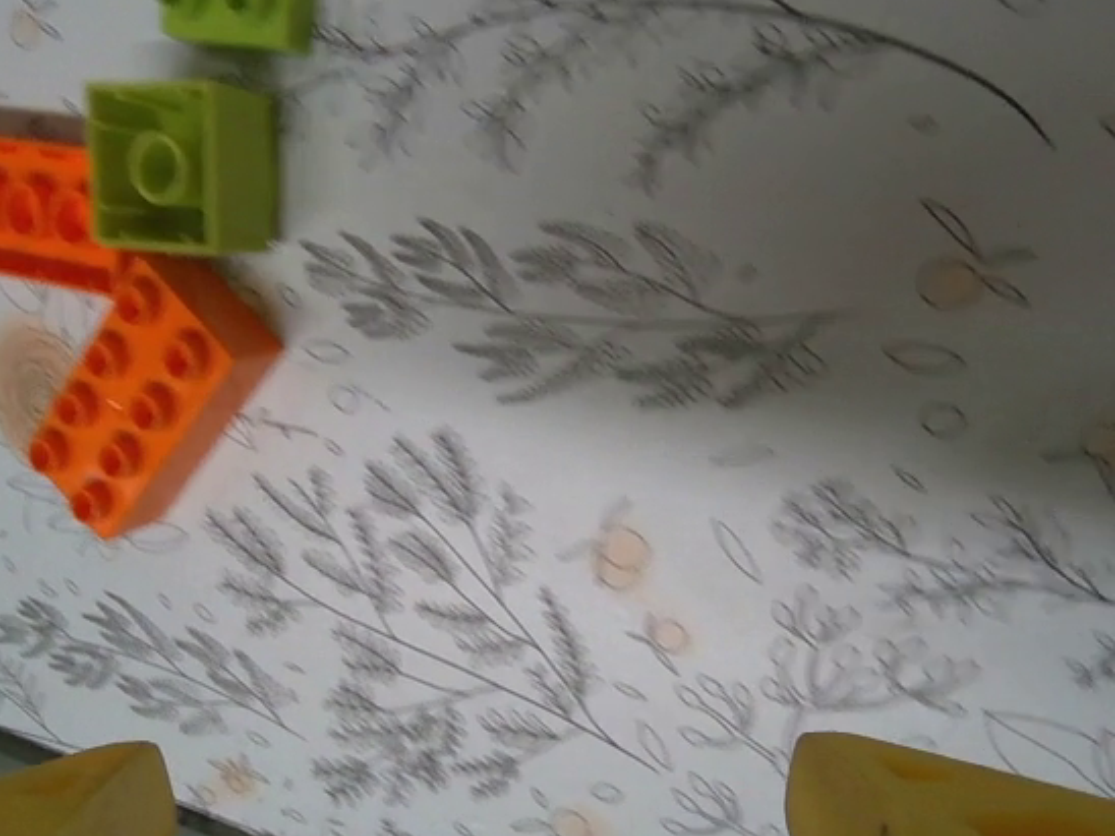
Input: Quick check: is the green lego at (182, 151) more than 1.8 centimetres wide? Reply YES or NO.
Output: YES
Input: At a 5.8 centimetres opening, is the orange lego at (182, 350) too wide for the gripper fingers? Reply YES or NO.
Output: NO
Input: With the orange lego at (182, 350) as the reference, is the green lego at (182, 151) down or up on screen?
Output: up
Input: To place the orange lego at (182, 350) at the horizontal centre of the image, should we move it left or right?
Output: right
